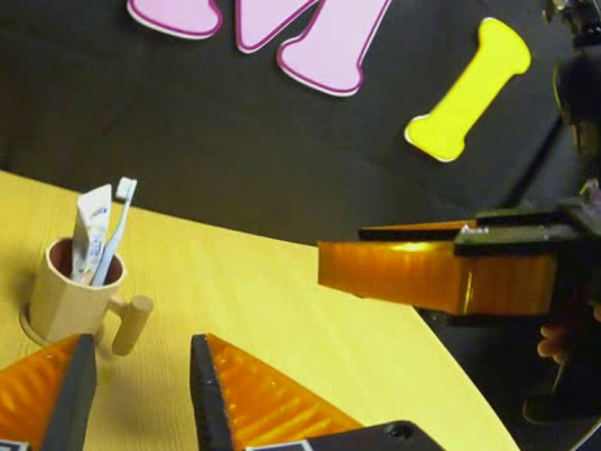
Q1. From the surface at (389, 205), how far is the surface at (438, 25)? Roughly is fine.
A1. 39 cm

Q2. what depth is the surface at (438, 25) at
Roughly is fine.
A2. Roughly 57 cm.

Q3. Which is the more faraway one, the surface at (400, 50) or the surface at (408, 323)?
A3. The surface at (408, 323) is deeper.

